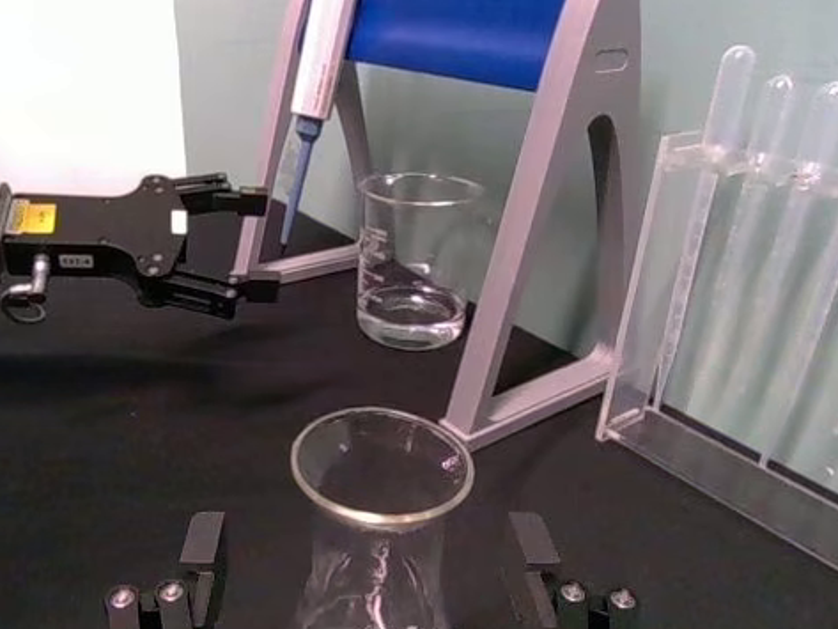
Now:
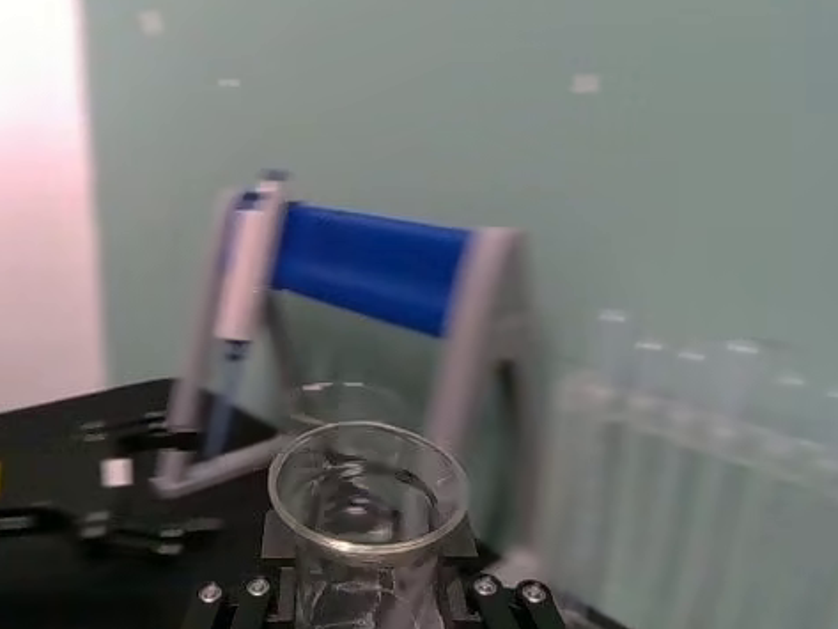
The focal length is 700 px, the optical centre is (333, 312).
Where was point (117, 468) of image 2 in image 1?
[176, 219]
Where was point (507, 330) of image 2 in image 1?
[609, 76]
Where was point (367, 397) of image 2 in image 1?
[445, 185]
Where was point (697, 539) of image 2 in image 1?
[808, 324]
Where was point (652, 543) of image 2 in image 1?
[754, 332]
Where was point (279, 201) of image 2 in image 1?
out of view
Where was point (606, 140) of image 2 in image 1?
out of view
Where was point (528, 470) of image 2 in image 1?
[619, 255]
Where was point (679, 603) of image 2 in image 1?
[777, 397]
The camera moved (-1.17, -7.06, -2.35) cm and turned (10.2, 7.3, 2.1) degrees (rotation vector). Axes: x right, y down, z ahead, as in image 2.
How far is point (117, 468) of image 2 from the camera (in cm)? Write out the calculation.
Same point in image 1: (176, 219)
Lens distortion: small
Corrected for the turn = (176, 219) rotated by (-10.2, -7.3, -2.1) degrees = (79, 351)
Disparity in y = 351 - 468 = -117 px
Pixels from centre = 351 - 312 = 39 px
Depth = (focal length × move down - pixels from centre × move ahead) / disparity = (700 × (-7.06) - 39 × (-2.35)) / (-117) = (-4942 - (-91.65)) / (-117) = -4850.35 / (-117) = 41.5 cm
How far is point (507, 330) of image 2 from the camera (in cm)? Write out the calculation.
Same point in image 1: (609, 76)
Lens distortion: small
Corrected for the turn = (609, 76) rotated by (-10.2, -7.3, -2.1) degrees = (495, 207)
Disparity in y = 207 - 330 = -123 px
Pixels from centre = 207 - 312 = -105 px
Depth = (focal length × move down - pixels from centre × move ahead) / disparity = (700 × (-7.06) - (-105) × (-2.35)) / (-123) = (-4942 - 246.75) / (-123) = -5188.75 / (-123) = 42.2 cm
